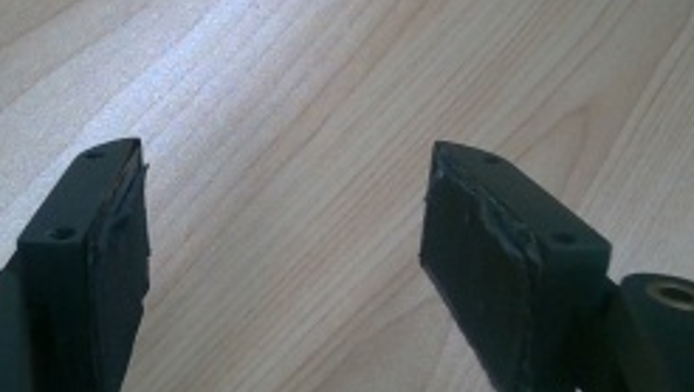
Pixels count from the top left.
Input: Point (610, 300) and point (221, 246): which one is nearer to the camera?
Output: Point (610, 300).
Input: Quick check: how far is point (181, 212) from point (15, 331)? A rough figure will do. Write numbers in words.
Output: Nine centimetres.
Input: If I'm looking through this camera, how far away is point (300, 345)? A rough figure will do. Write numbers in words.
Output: Fifteen centimetres.
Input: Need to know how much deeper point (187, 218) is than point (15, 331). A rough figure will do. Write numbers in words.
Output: Nine centimetres.
